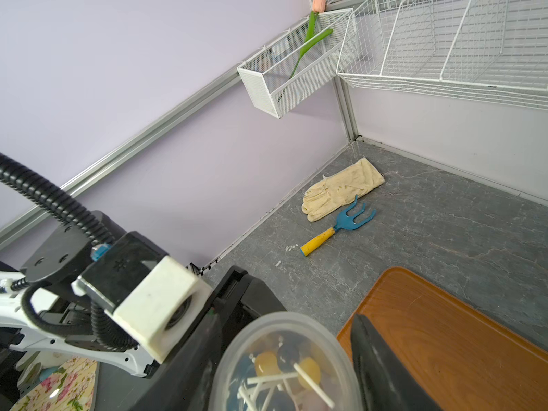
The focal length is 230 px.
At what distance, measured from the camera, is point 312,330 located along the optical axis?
3.91 inches

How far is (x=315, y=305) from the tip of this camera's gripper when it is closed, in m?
0.456

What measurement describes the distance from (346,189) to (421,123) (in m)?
0.251

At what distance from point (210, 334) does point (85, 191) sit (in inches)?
24.61

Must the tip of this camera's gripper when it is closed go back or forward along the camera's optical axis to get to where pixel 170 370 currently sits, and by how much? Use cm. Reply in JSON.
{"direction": "back", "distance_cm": 2.9}

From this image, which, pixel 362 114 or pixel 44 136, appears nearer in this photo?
pixel 44 136

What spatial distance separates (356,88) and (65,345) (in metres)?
0.867

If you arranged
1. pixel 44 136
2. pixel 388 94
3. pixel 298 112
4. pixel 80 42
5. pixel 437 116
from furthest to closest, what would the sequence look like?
pixel 298 112 → pixel 388 94 → pixel 437 116 → pixel 44 136 → pixel 80 42

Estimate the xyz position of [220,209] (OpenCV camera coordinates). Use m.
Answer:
(-0.164, 0.009, 0.723)

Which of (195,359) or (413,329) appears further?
(413,329)

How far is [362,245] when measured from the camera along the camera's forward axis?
55.2cm

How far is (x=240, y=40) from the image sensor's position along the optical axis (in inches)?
22.58

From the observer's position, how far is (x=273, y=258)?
25.58 inches

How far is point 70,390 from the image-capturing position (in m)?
0.662

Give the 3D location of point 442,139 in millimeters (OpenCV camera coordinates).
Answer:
(429, -156, 566)

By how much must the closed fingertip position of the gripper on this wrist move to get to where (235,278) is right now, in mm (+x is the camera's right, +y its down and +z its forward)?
(-36, 7, 96)

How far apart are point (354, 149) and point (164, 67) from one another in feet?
1.973

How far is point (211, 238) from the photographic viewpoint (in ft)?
2.453

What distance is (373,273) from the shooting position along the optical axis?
1.645 ft

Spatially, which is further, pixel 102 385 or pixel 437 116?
pixel 102 385

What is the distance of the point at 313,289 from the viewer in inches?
21.24

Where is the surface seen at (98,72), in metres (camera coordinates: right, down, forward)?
(-0.360, -0.254, 0.482)

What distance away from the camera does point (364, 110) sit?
751 millimetres

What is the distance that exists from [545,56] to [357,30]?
1.111 ft

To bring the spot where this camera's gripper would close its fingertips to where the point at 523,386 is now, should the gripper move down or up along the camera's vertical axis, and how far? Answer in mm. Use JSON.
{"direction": "down", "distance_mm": 187}

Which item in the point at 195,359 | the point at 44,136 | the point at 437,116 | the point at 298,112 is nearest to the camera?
the point at 195,359

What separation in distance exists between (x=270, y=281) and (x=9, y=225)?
56.8 cm
